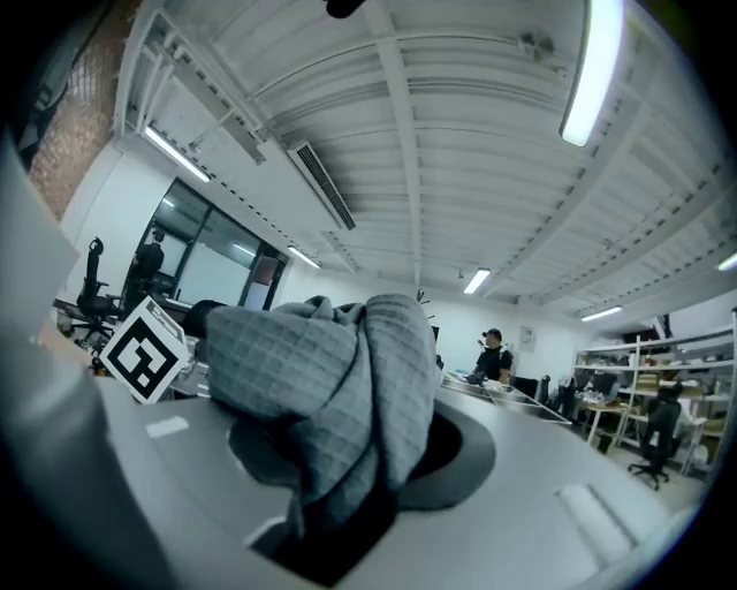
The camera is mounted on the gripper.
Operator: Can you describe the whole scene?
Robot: A crumpled grey cloth with a quilted pattern fills the middle of the view, above a light table, with a black and white marker cube to its left. Behind it is a large white room with strip lights on the ceiling, office chairs, desks and shelves full of items. Two people in dark clothes are in the background, one on the left near the windows and one right of centre.
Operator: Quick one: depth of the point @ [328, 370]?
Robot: 68 mm
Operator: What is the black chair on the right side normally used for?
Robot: It is normally used for sitting on, usually at a desk.
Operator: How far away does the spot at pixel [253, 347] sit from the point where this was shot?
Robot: 63 mm
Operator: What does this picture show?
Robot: It shows a fisheye view of a bunched-up grey quilted cloth above a pale tabletop in a workshop-like office.
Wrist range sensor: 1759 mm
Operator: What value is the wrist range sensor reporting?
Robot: The wrist range sensor is reporting 1759 mm.
